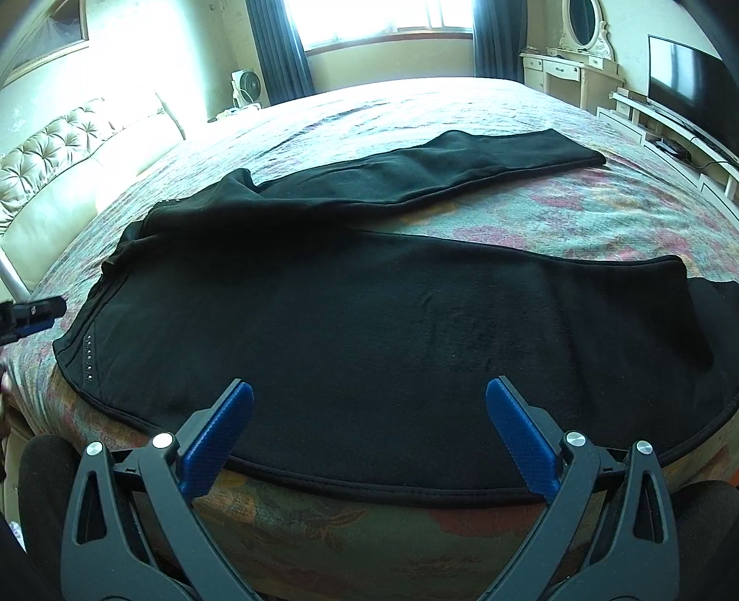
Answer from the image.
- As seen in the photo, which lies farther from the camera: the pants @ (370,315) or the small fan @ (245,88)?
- The small fan
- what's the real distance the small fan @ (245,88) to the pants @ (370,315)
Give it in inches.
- 117.0in
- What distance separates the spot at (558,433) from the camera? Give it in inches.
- 2.7in
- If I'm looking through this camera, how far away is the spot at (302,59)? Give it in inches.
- 82.6in
